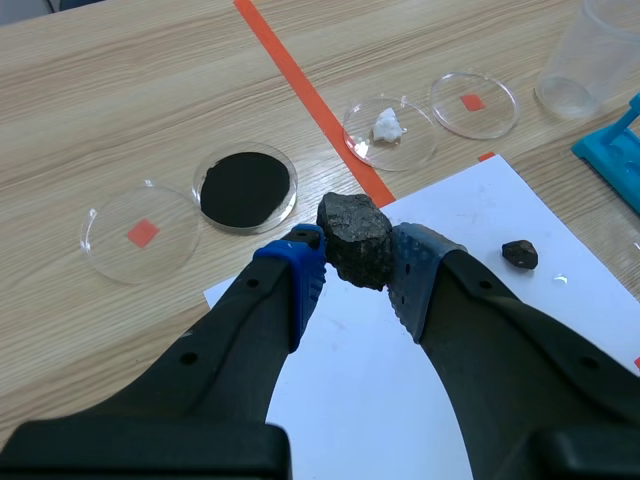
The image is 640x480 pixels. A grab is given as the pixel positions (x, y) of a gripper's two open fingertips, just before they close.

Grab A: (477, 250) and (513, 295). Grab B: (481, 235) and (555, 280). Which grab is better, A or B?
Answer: B

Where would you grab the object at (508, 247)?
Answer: [[494, 265], [538, 251]]

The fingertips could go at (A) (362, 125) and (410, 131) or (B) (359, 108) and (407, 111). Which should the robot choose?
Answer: A

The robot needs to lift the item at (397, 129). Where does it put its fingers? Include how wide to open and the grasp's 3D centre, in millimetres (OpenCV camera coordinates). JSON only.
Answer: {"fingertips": [[360, 127], [409, 129]], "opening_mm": 48, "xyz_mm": [59, -114, 377]}

